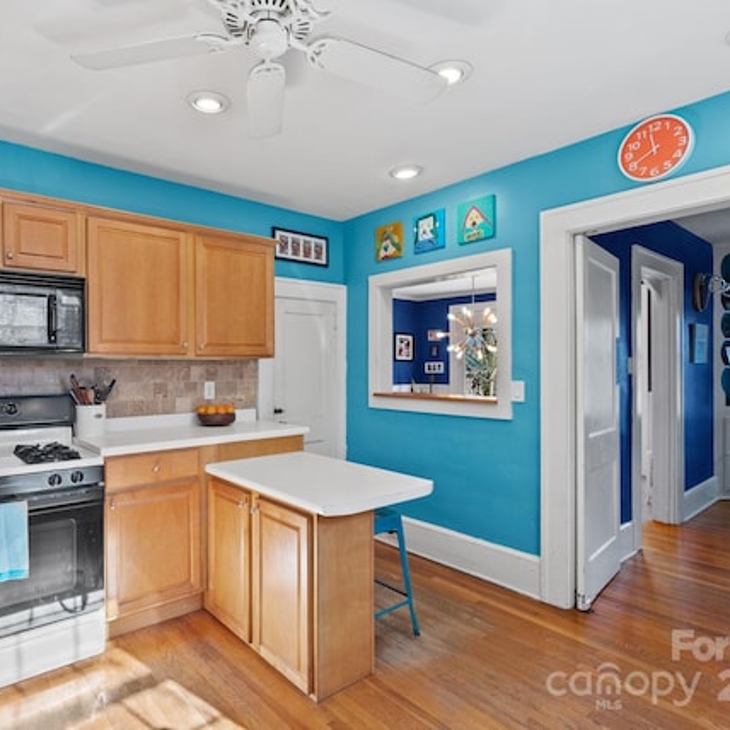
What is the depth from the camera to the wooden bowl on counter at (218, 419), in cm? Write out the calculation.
Edges: (197, 420), (236, 419)
Actual span across the view ≈ 25.1 cm
Apparent span = sqrt((236 - 197)^2 + (420 - 419)^2) = 39 px
Focal length ≈ 520 px
Distance from the camera = focal length * actual span / apparent span = 520 * 25.1 / 39 = 334.7 cm
